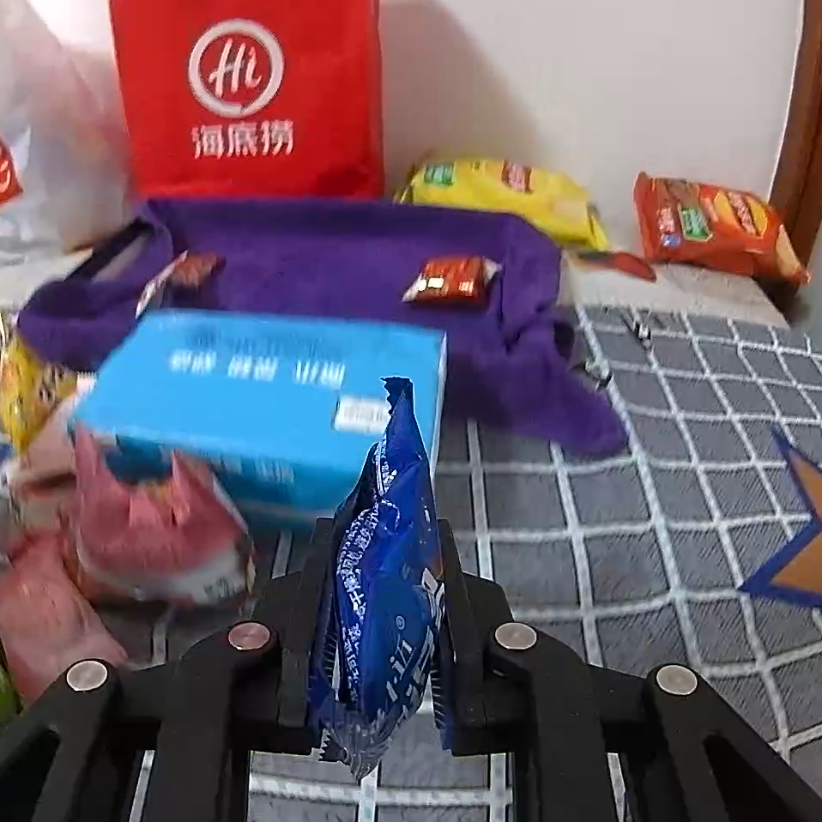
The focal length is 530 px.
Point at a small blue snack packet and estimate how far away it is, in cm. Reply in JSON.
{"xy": [385, 589], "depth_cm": 7.6}
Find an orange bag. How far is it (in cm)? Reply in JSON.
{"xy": [707, 225], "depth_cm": 41.9}
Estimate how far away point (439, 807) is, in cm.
13.4
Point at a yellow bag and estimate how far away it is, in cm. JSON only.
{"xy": [501, 195], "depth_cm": 42.7}
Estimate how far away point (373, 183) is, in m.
0.430
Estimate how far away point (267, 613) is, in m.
0.084
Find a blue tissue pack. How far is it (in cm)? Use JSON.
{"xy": [269, 401], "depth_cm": 20.2}
